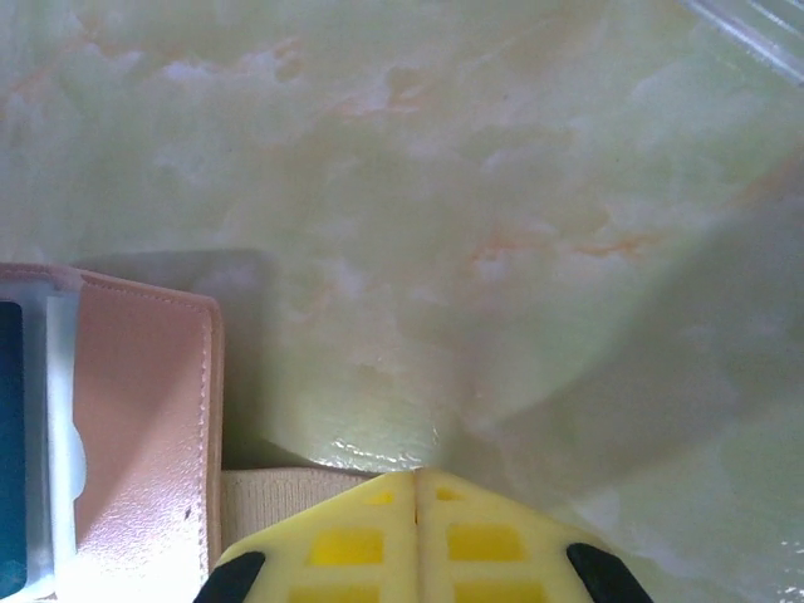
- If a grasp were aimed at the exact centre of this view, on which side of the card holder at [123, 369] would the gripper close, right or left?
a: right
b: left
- a
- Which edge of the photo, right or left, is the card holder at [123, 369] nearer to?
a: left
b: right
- a
